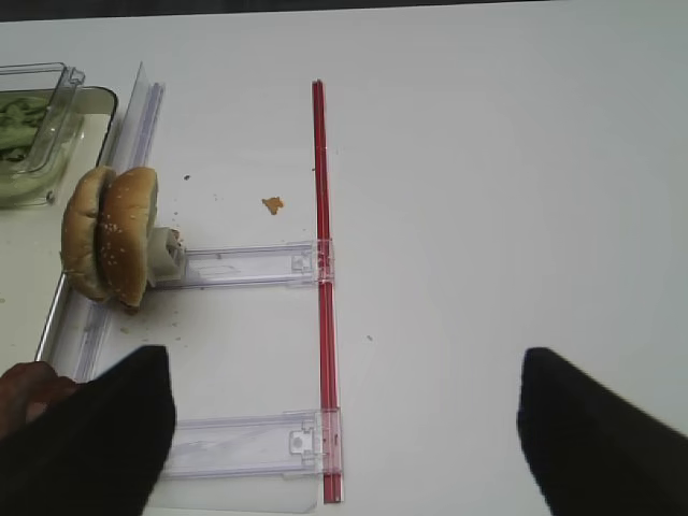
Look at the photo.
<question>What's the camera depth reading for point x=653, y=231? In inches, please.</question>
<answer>roughly 16.5 inches</answer>
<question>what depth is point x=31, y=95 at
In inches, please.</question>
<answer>roughly 19.3 inches</answer>
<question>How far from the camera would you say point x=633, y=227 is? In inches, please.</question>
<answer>roughly 16.6 inches</answer>
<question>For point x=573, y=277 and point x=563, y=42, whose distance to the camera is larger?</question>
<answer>point x=563, y=42</answer>
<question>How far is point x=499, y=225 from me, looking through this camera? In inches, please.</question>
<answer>roughly 16.8 inches</answer>
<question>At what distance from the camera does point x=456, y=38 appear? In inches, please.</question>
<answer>roughly 22.9 inches</answer>
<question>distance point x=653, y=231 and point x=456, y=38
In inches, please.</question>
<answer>roughly 11.7 inches</answer>
